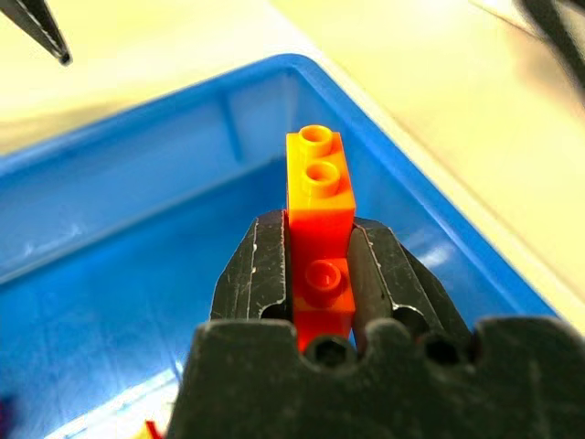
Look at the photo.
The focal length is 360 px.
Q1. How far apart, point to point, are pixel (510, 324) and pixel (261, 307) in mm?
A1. 42 millimeters

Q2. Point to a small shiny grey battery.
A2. no small shiny grey battery in view

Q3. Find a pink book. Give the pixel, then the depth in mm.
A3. no pink book in view

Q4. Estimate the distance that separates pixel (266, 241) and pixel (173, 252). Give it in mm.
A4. 123 millimeters

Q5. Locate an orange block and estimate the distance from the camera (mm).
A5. (318, 207), 89 millimeters

